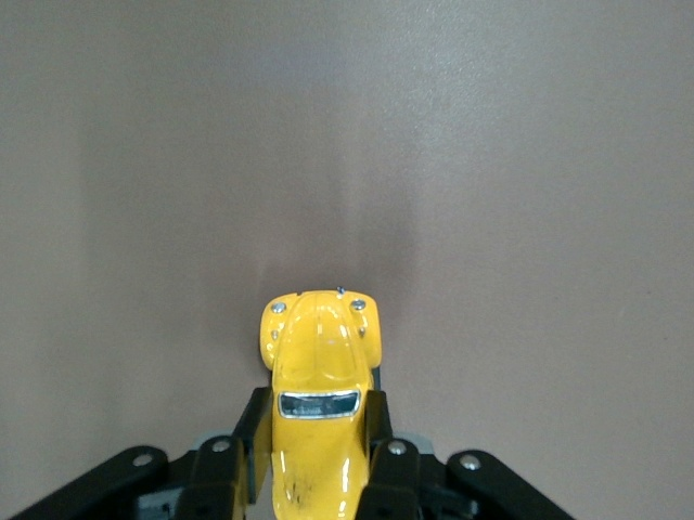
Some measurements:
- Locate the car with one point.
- (319,379)
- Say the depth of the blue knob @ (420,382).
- no blue knob in this image
